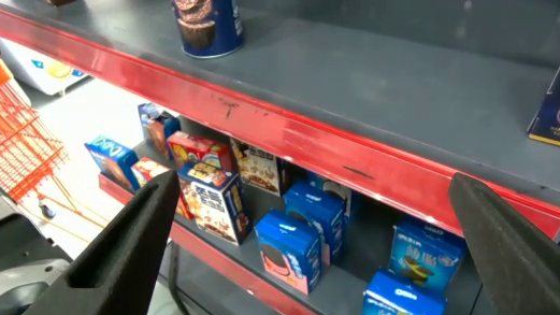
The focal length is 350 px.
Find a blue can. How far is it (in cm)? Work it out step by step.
Pixel: (209, 20)
Opposite edges: (178, 29), (242, 29)
Size in pixels = 242 - 178 = 64 px
Actual size ≈ 6.3 cm
Depth = focal length · actual size / size in pixels = 350 · 6.3 / 64 = 34.5 cm
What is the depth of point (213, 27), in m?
0.342
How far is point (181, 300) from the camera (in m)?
1.066
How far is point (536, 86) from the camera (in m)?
0.278
